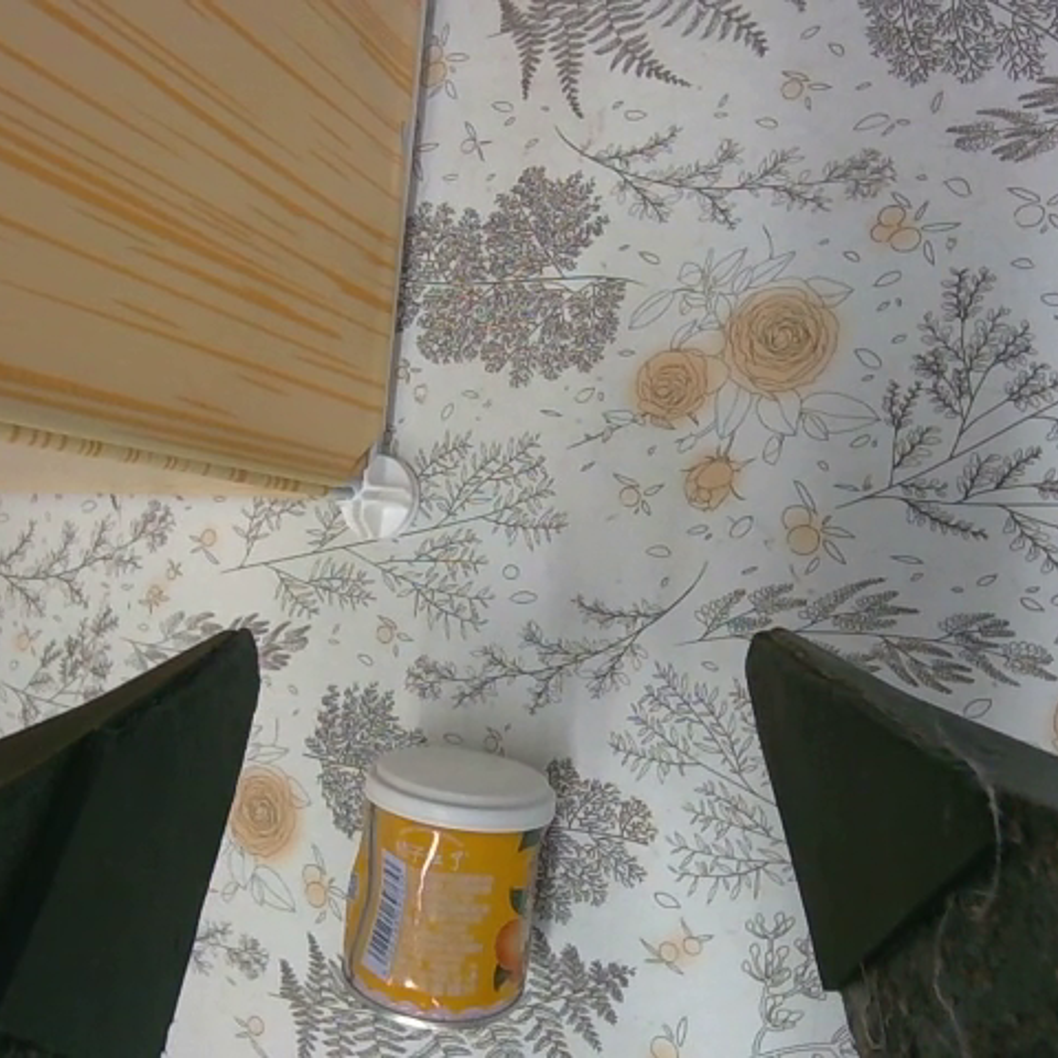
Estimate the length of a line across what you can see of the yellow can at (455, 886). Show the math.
True span ≈ 6.1 cm
Edge pixels: (354, 869), (532, 900)
Apparent span = √((532 − 354)² + (900 − 869)²) = 181 px
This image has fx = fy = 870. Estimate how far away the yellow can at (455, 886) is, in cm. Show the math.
Depth = focal length × true span / apparent span = 870 × 6.1 / 181 = 29.3 cm
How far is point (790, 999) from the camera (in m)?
0.28
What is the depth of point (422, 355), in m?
0.36
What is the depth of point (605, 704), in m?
0.32
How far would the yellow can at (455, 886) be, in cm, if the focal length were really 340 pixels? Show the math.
Depth = focal length × true span / apparent span = 340 × 6.1 / 181 = 11.5 cm
